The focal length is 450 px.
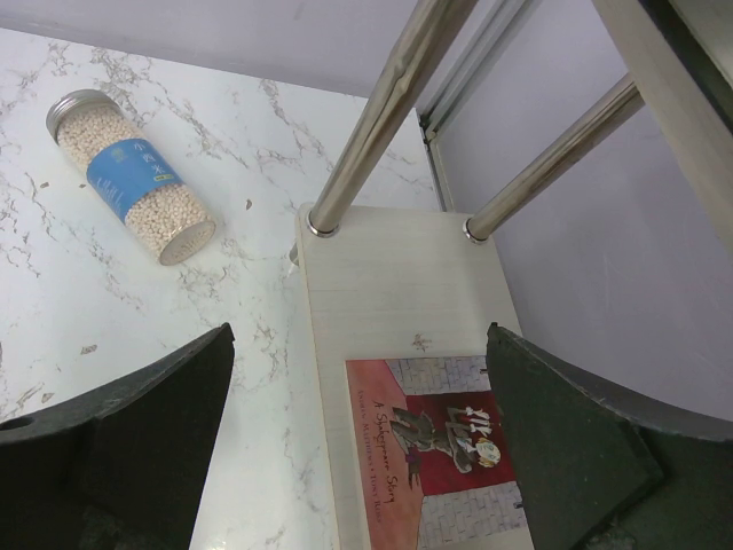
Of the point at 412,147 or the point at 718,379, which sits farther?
the point at 412,147

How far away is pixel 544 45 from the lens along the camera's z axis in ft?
1.51

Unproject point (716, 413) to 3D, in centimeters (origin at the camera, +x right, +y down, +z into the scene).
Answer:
(24.5, 9.6, 30.9)

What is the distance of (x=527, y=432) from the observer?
11.3 centimetres

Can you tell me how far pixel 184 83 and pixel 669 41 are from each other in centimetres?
49.1

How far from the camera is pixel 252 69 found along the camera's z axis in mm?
521

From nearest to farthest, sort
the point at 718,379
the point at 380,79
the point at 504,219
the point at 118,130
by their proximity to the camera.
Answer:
the point at 380,79 → the point at 718,379 → the point at 118,130 → the point at 504,219

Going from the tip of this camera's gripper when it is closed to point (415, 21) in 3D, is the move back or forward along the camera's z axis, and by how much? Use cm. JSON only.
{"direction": "forward", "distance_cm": 7.2}

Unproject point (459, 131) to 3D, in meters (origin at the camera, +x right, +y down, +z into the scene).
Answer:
(0.125, -0.190, 0.587)

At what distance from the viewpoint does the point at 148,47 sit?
1.562ft

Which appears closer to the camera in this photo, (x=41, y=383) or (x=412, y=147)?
(x=41, y=383)

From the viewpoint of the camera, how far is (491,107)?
0.53 metres

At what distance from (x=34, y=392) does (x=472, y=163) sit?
1.622 ft

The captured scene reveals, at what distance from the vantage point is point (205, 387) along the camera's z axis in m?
0.12

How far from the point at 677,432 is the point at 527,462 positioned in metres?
0.06

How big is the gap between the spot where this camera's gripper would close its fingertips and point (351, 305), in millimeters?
208

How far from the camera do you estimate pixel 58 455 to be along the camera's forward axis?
65 millimetres

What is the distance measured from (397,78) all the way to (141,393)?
8.52 inches

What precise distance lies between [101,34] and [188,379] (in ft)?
1.63

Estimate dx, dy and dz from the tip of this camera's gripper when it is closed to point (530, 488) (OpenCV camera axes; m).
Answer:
(0.044, 0.033, -0.038)

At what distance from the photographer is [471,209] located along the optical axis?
55.3 cm

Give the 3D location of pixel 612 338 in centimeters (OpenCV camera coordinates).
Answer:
(21.3, 5.4, 38.3)

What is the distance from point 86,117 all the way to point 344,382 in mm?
297

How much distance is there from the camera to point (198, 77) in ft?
1.59

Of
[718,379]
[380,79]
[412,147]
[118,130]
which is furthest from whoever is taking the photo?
[412,147]

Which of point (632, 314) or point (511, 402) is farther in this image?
point (632, 314)

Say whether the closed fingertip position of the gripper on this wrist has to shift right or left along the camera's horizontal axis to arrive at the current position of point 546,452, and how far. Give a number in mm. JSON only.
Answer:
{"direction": "right", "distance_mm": 43}
